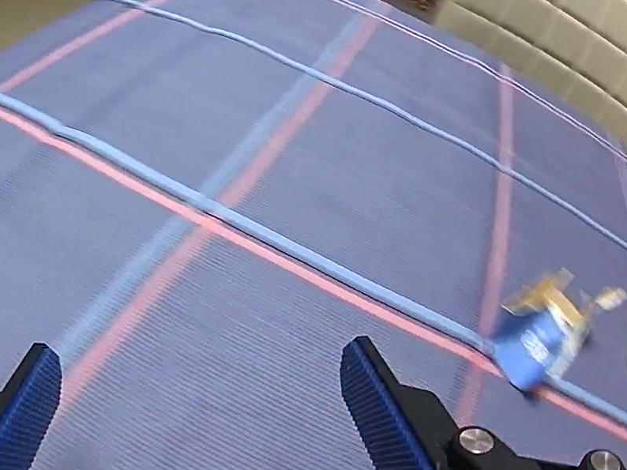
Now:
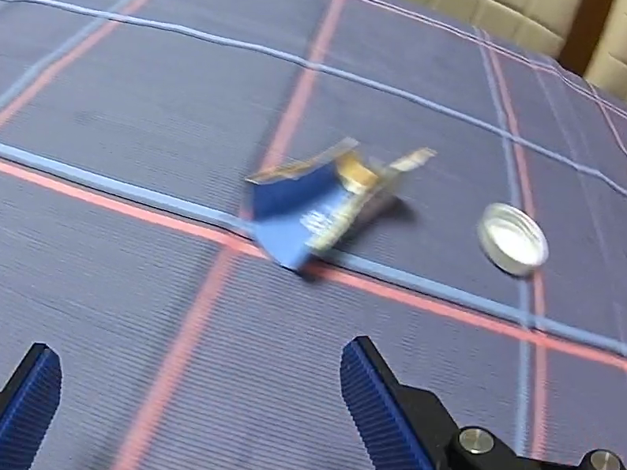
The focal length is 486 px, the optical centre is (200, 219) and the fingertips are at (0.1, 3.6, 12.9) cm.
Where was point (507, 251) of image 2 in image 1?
out of view
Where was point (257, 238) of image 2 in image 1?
[495, 357]
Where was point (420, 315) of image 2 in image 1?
[592, 428]
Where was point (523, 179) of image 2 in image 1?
out of view
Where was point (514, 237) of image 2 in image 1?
out of view
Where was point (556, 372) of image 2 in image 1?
out of view
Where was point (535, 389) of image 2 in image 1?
out of view
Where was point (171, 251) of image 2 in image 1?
[434, 367]
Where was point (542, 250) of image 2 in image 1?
out of view
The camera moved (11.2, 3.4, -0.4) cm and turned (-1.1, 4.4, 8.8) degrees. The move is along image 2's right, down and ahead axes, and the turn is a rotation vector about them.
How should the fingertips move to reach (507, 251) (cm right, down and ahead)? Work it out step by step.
In image 1: out of view, so can't triangulate
Depth ≈ 22.0 cm
Right of the camera ≈ 16.3 cm
Down from the camera ≈ 1.7 cm
Offset = (right, down, depth) - fingertips = (16.3, 1.7, 22.0) - (0.1, 3.6, 12.9) = (16.2, -1.9, 9.1) cm
Between the fingers? no
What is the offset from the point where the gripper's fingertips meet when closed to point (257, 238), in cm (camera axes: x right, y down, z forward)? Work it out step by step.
In image 1: (495, 357)
Lens distortion: too large to triangulate
Depth ≈ 21.6 cm
Right of the camera = (x - centre x) · depth / focal length = (257 - 200) · 21.6 / 486 = 2.5 cm
Down from the camera = (y - centre y) · depth / focal length = (238 - 219) · 21.6 / 486 = 0.8 cm
Offset = (right, down, depth) - fingertips = (2.5, 0.8, 21.6) - (0.1, 3.6, 12.9) = (2.4, -2.8, 8.7) cm
Between the fingers? no
